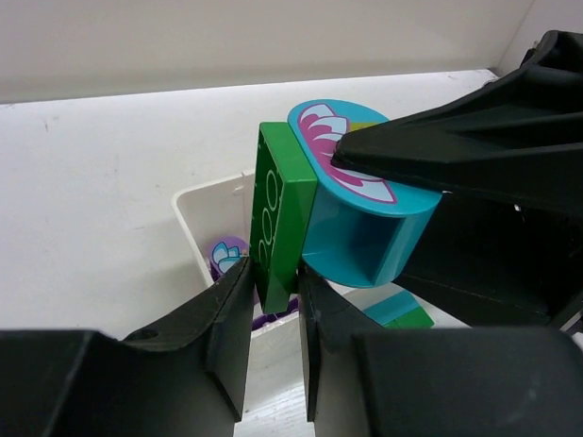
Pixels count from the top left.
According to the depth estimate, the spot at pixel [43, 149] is 45.6 cm from the camera.
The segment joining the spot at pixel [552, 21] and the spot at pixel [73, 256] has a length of 84.8 cm.
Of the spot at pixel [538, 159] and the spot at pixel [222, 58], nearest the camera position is the spot at pixel [538, 159].
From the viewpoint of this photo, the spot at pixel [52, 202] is 40.0 cm away.
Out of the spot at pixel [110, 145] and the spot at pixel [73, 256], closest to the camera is the spot at pixel [73, 256].
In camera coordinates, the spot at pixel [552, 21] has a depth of 66.4 cm.
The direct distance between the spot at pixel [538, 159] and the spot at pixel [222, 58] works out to 58.2 cm.
